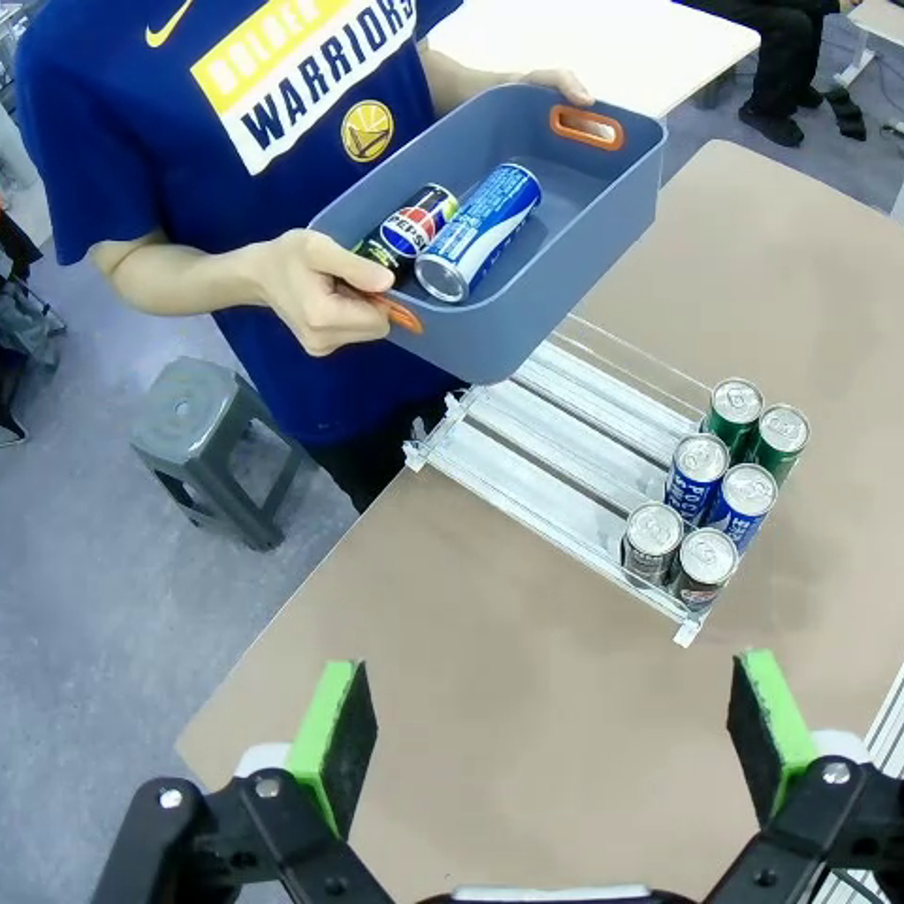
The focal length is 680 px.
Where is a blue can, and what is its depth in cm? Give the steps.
Pixel: (748, 490)
Endpoints: (725, 532), (763, 467)
Apparent size = sqrt((763 - 725)^2 + (532 - 467)^2) = 75 px
Physical size ≈ 7.1 cm
Depth = focal length * physical size / apparent size = 680 * 7.1 / 75 = 64.4 cm
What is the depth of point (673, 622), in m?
0.686
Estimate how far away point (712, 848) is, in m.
0.579
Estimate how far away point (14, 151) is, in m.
2.317
